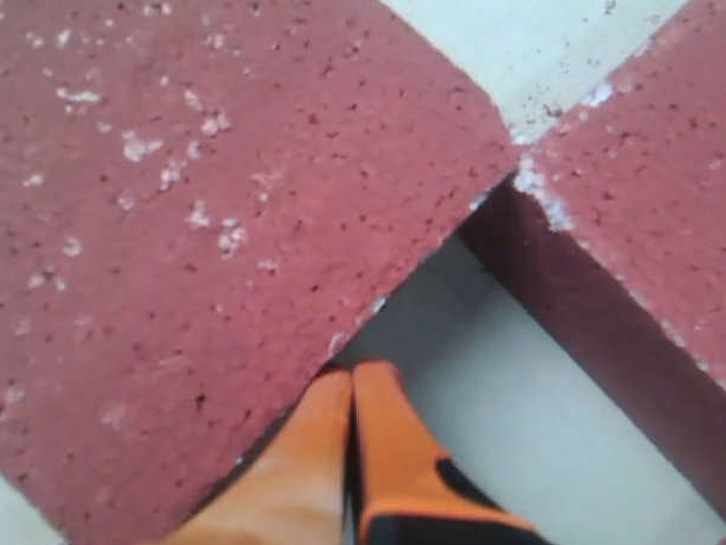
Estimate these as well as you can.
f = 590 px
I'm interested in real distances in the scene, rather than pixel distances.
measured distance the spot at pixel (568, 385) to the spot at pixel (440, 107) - 8.4 centimeters
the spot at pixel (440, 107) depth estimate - 11.8 centimeters
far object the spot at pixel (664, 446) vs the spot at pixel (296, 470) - The spot at pixel (664, 446)
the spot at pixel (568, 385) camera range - 15.8 centimeters
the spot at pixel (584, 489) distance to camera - 15.4 centimeters
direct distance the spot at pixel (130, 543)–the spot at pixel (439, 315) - 8.9 centimeters
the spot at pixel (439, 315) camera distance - 15.8 centimeters
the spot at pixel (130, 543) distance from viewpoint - 10.0 centimeters
